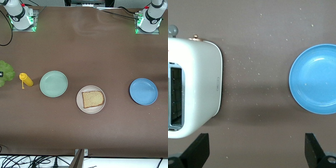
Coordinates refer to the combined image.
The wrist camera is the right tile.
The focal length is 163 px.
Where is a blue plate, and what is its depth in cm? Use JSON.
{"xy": [325, 78], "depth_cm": 46.6}
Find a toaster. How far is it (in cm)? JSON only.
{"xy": [195, 86], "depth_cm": 34.2}
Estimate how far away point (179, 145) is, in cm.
53.8
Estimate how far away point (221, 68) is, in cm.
47.6
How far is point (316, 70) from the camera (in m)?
0.465
